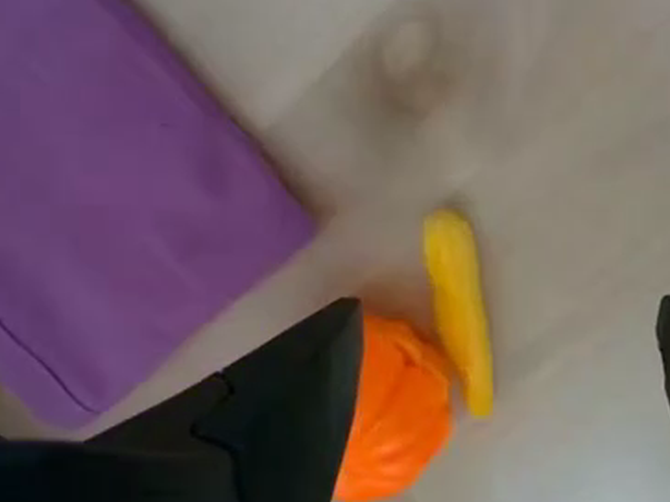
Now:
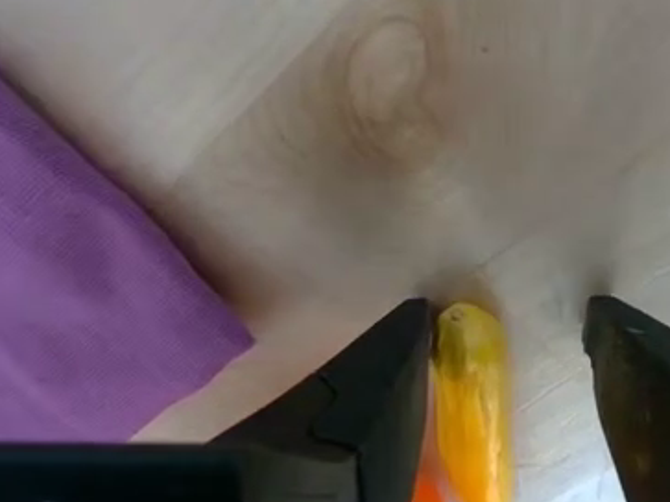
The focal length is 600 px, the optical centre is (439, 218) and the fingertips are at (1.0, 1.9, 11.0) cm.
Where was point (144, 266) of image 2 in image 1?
[253, 184]
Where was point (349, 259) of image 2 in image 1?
[383, 181]
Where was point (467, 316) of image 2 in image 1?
[446, 220]
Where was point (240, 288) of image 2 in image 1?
[313, 199]
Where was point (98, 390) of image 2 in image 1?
[220, 266]
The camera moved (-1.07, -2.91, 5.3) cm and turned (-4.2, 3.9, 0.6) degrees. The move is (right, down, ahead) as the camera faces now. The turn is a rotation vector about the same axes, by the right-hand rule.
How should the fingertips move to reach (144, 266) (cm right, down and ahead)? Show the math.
In image 1: (253, 184)
Lens distortion: small
Without the rotation = (253, 184) rotated by (4.2, -3.9, -0.6) degrees = (205, 140)
Disparity in y = 140 - 266 = -126 px
Pixels from centre = 140 - 218 = -78 px
Depth = (focal length * move down - pixels from centre * move ahead) / disparity = (600 * (-2.91) - (-78) * 5.3) / (-126) = (-1746 - (-413.4)) / (-126) = -1332.6 / (-126) = 10.6 cm
Right of the camera = (x - centre x) * depth / focal length = (144 - 439) * 10.6 / 600 = -5.2 cm
Down from the camera = (y - centre y) * depth / focal length = (266 - 218) * 10.6 / 600 = 0.8 cm
Offset = (right, down, depth) - fingertips = (-5.2, 0.8, 10.6) - (1.0, 1.9, 11.0) = (-6.2, -1.1, -0.4) cm
If I closed now, would that point be between the fingertips? no
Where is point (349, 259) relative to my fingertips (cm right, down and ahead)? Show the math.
In image 1: (383, 181)
Lens distortion: small
Without the rotation = (383, 181) rotated by (4.2, -3.9, -0.6) degrees = (340, 137)
Disparity in y = 137 - 259 = -122 px
Pixels from centre = 137 - 218 = -81 px
Depth = (focal length * move down - pixels from centre * move ahead) / disparity = (600 * (-2.91) - (-81) * 5.3) / (-122) = (-1746 - (-429.3)) / (-122) = -1316.7 / (-122) = 10.8 cm
Right of the camera = (x - centre x) * depth / focal length = (349 - 439) * 10.8 / 600 = -1.6 cm
Down from the camera = (y - centre y) * depth / focal length = (259 - 218) * 10.8 / 600 = 0.7 cm
Offset = (right, down, depth) - fingertips = (-1.6, 0.7, 10.8) - (1.0, 1.9, 11.0) = (-2.6, -1.2, -0.2) cm
If I closed now, would that point be between the fingertips? maybe
